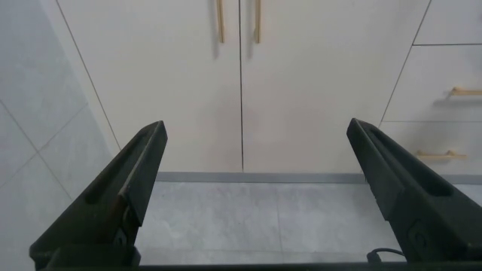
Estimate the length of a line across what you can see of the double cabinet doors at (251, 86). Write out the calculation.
True size ≈ 82.1 cm
Edges: (94, 86), (394, 86)
Size in the image = 394 - 94 = 300 px
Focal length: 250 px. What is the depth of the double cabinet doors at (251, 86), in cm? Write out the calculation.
Distance = focal length · true size / size in the image = 250 · 82.1 / 300 = 68.4 cm
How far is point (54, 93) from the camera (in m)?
0.597
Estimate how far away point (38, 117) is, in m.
0.556
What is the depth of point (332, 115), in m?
0.717
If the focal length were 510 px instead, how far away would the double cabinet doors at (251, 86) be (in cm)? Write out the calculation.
Distance = focal length · true size / size in the image = 510 · 82.1 / 300 = 139.6 cm
